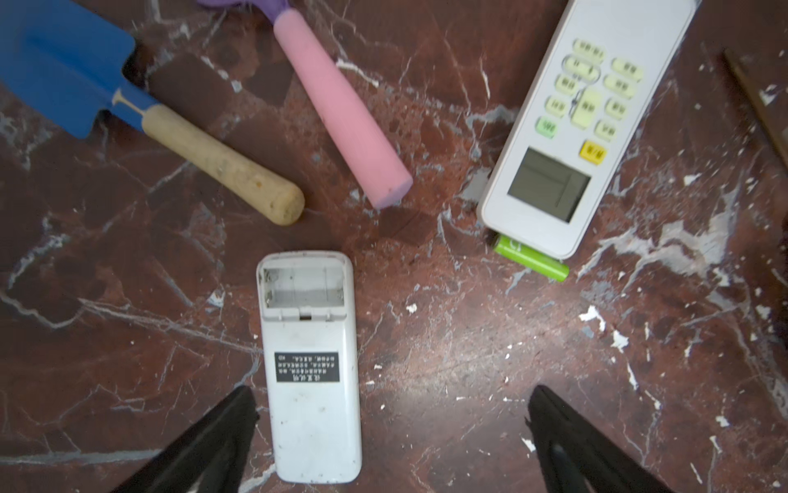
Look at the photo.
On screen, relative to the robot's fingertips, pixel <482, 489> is lower.
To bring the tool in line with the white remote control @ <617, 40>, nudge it right.
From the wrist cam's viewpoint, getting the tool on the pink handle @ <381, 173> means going up.
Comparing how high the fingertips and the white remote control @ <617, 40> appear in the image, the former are lower.
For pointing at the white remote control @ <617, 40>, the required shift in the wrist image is up.
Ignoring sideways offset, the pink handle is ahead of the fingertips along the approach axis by 0.08 meters.
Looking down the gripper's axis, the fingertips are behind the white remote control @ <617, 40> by 0.10 meters.
